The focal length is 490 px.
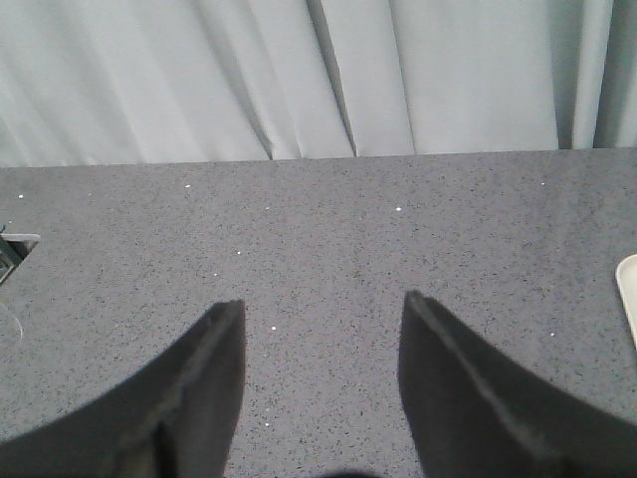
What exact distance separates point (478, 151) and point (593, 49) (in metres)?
0.186

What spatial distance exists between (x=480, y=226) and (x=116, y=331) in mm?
452

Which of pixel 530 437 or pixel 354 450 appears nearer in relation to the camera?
pixel 530 437

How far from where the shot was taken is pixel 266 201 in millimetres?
711

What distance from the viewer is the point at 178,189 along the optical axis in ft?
2.553

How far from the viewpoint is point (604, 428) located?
6.6 centimetres

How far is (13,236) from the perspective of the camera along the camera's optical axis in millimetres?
773

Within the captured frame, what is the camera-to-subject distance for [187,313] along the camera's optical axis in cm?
58.2

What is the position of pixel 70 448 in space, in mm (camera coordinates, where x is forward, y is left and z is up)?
(63, 32, -30)

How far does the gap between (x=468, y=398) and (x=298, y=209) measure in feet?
1.984

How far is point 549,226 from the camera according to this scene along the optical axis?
571 millimetres

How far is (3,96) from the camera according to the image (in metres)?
0.819

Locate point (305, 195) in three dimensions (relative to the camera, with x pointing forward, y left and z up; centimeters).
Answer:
(70.3, 2.0, 3.1)

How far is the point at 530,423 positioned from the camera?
0.222 feet

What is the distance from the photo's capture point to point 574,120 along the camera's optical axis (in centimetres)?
65.5

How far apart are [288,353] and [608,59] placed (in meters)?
0.529

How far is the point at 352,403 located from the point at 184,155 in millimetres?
531

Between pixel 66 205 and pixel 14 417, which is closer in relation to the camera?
pixel 14 417

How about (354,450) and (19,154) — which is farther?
(19,154)

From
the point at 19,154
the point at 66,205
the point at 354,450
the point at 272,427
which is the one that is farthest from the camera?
the point at 19,154

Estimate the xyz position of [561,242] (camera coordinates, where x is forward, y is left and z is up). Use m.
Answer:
(0.550, -0.271, -0.029)

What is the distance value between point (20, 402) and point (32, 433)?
57.4cm

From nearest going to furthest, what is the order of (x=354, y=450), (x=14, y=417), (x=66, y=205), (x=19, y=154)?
(x=354, y=450) → (x=14, y=417) → (x=66, y=205) → (x=19, y=154)
